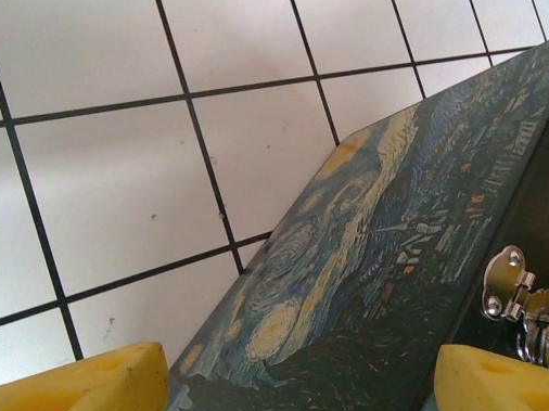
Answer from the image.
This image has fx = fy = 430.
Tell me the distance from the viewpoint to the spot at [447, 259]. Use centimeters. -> Approximately 12.3 centimeters.
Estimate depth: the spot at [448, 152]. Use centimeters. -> Approximately 16.8 centimeters.
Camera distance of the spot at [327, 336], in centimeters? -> Approximately 14.0 centimeters.
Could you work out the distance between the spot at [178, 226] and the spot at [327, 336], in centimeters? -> Approximately 14.7 centimeters.
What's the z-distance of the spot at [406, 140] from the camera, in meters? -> Approximately 0.214 meters.
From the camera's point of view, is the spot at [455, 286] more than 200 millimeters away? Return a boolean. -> False
